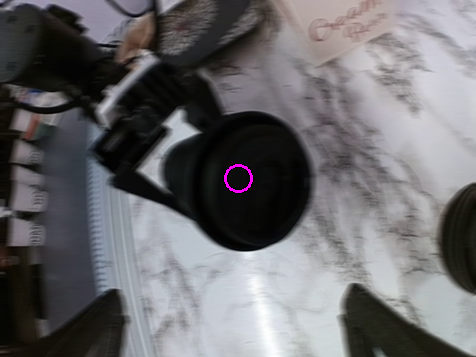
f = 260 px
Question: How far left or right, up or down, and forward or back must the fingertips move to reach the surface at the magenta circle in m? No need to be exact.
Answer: Right: 0.00 m / up: 0.02 m / forward: 0.07 m

